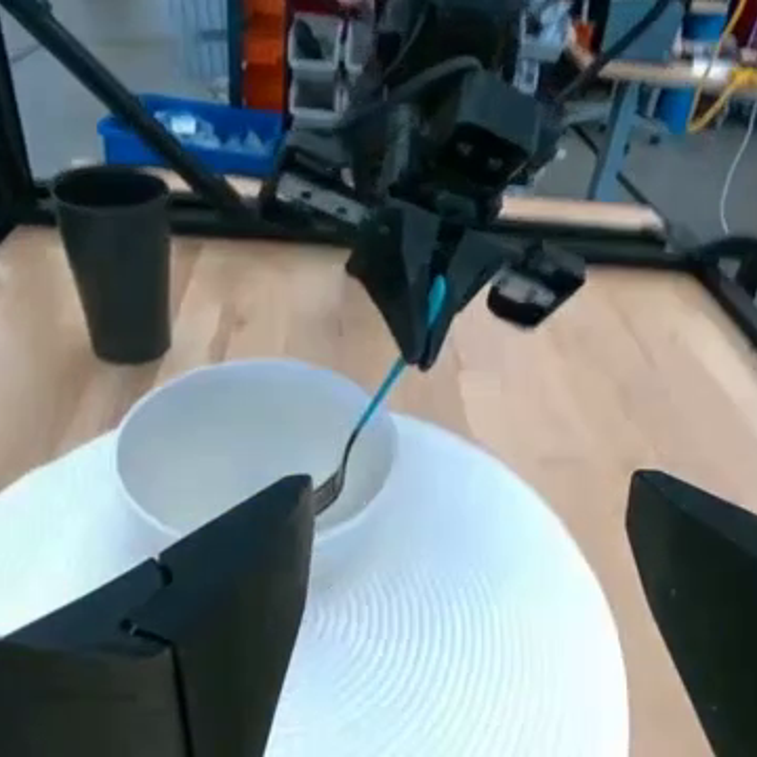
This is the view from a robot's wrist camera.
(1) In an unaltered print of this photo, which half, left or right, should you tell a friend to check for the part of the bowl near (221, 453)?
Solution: left
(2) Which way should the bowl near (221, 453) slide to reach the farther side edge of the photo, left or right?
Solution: right
